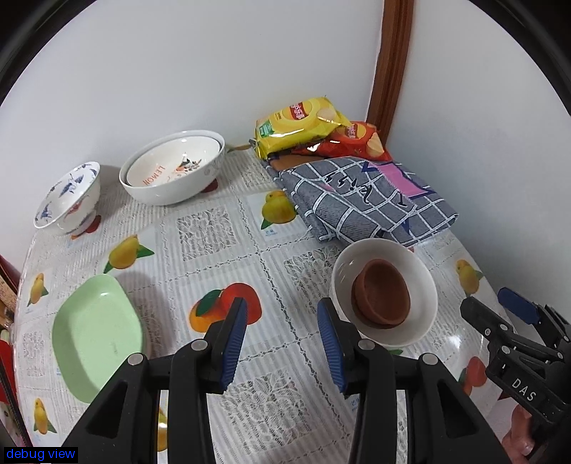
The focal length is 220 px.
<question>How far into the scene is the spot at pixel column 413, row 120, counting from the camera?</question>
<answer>roughly 42.9 cm</answer>
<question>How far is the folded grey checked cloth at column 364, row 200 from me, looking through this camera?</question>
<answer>roughly 31.6 cm</answer>
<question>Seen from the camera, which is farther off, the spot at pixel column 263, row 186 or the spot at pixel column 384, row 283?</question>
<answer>the spot at pixel column 263, row 186</answer>
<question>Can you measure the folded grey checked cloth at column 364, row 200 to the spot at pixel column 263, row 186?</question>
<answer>roughly 17.1 cm</answer>
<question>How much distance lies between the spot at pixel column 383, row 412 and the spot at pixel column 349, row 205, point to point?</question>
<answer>roughly 24.2 cm</answer>
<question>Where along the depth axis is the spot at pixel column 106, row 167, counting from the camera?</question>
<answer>roughly 34.3 cm</answer>
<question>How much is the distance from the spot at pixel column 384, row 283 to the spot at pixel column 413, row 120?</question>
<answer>roughly 48.8 cm</answer>
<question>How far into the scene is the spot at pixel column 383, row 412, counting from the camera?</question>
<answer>roughly 4.5 cm</answer>
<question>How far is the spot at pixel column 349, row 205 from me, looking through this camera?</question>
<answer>roughly 25.9 cm</answer>
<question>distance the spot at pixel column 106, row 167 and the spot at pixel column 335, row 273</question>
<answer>roughly 50.3 cm</answer>
